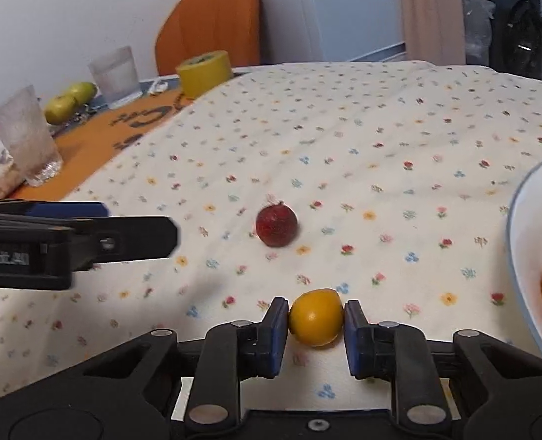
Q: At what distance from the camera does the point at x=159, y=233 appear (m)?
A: 0.168 m from the camera.
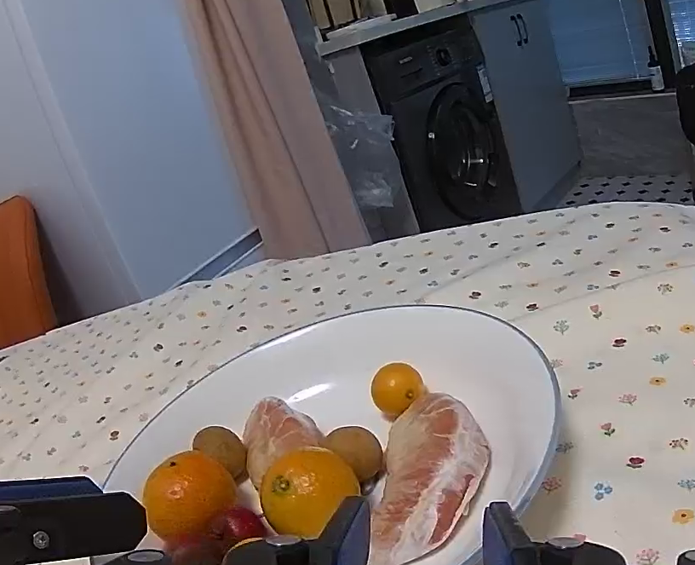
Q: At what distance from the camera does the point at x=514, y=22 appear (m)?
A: 2.231 m from the camera.
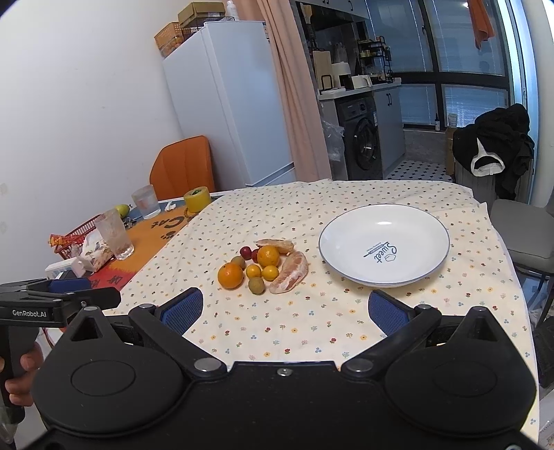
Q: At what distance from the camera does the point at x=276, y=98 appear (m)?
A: 1.258 m from the camera.
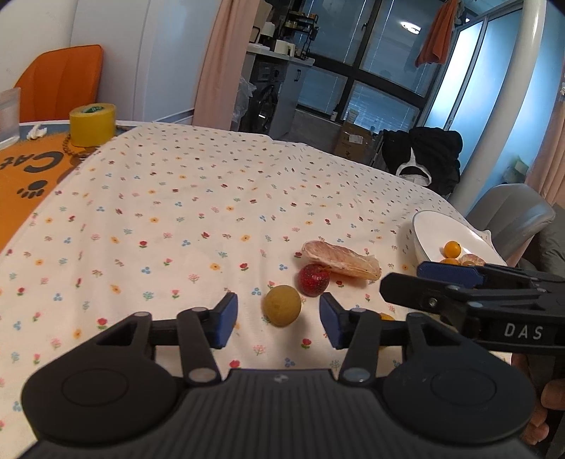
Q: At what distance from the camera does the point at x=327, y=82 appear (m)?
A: 2.404 m from the camera.
